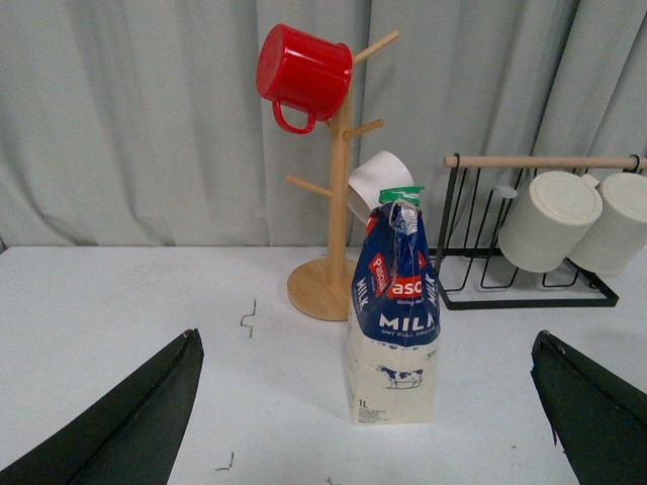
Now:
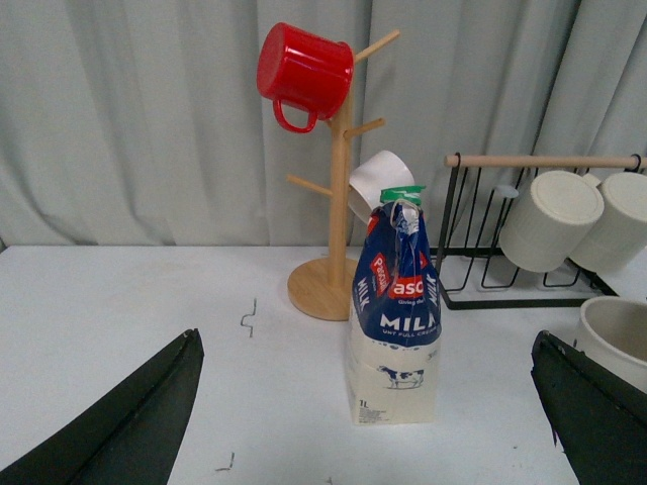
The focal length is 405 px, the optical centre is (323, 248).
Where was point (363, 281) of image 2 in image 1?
[362, 281]
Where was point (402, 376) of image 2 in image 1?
[401, 376]
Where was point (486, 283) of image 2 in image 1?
[486, 283]
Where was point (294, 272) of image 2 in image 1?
[294, 272]
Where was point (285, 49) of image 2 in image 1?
[284, 50]
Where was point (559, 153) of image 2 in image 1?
[558, 153]
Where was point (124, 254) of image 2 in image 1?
[124, 254]
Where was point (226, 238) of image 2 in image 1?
[226, 239]
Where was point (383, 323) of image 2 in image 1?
[382, 323]
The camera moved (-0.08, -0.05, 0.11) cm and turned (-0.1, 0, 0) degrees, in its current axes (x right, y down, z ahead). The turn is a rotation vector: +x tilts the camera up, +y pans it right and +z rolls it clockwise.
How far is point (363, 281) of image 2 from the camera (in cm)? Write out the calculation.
Match in image 1: (362, 281)
Lens distortion: small
With the camera's turn undone = (362, 281) rotated by (0.1, 0, 0) degrees = (362, 280)
Parallax in x = 362 - 363 = -1 px, too small to triangulate
Depth: about 33.4 cm
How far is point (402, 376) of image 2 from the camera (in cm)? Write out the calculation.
Match in image 1: (401, 376)
Lens distortion: small
With the camera's turn undone = (401, 376) rotated by (0.1, 0, 0) degrees = (401, 375)
Parallax in x = 401 - 402 = -1 px, too small to triangulate
Depth: about 32.7 cm
